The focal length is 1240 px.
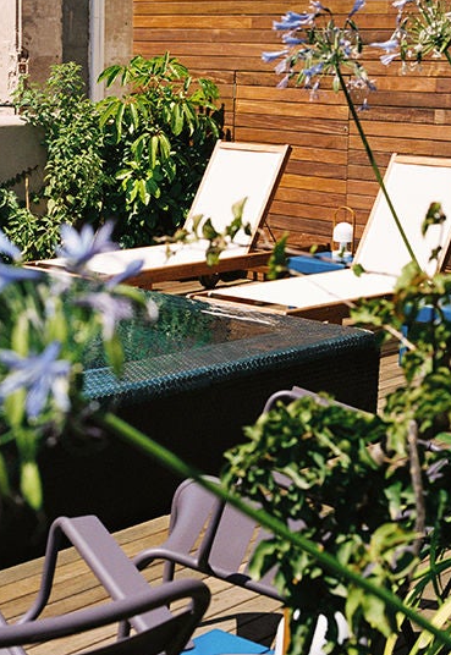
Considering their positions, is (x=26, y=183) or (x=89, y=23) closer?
(x=26, y=183)

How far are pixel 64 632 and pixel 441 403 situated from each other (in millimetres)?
841

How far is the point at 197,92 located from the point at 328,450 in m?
7.78

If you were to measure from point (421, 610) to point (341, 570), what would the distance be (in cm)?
266

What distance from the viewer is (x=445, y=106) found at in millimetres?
7720

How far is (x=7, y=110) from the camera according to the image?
15.3m

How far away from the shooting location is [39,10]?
595 inches

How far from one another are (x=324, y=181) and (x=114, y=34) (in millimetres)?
8333

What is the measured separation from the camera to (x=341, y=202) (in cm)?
838

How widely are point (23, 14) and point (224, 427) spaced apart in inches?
467

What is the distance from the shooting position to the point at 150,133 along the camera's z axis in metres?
8.67

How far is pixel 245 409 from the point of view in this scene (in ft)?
13.4

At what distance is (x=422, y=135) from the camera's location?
7.86 m

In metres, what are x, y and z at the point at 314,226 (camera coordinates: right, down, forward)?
(0.62, -0.70, 8.57)

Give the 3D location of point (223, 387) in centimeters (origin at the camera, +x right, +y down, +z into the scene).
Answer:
(-1, 19, 399)

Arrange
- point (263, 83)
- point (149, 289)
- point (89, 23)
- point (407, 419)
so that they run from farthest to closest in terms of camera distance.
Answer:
1. point (89, 23)
2. point (263, 83)
3. point (149, 289)
4. point (407, 419)

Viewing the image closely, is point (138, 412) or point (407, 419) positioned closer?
point (407, 419)

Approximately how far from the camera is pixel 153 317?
84 centimetres

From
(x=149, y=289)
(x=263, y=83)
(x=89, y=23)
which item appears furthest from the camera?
(x=89, y=23)

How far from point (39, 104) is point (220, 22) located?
1.45 metres

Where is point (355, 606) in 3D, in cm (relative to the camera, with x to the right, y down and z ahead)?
(11, 24, 107)

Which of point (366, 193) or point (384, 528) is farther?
point (366, 193)

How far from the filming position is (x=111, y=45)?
1599cm
